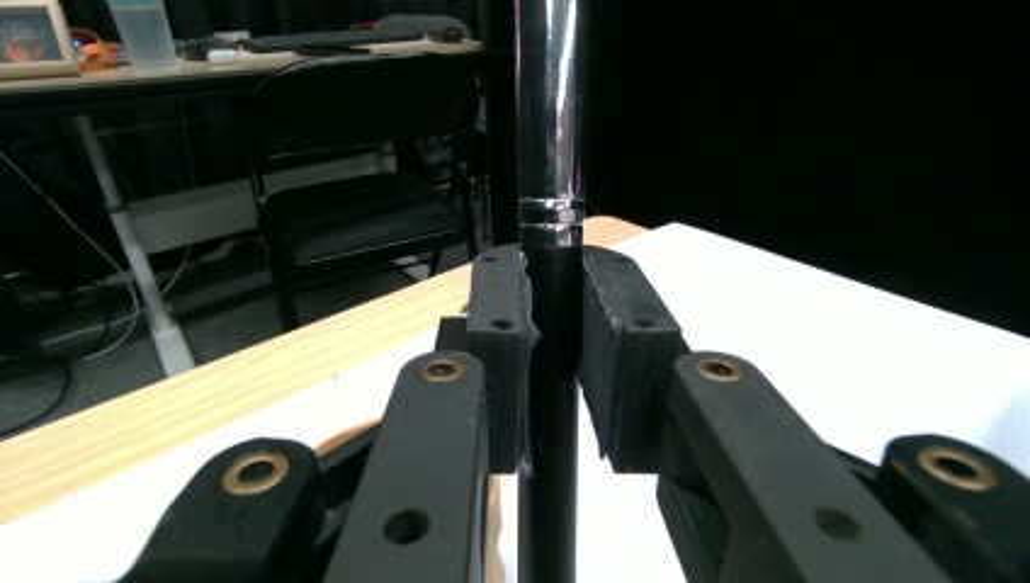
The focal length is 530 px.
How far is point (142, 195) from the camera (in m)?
1.39
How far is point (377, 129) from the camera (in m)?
1.01
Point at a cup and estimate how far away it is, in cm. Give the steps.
Pixel: (144, 30)
Opposite edges: (122, 39), (169, 27)
Span in the image = sqrt((169 - 122)**2 + (39 - 27)**2) = 49 px
True span ~ 7.9 cm
Depth = focal length * true span / span in the image = 530 * 7.9 / 49 = 85.4 cm
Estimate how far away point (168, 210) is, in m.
1.34
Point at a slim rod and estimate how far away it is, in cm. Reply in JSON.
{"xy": [552, 545], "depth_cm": 9.6}
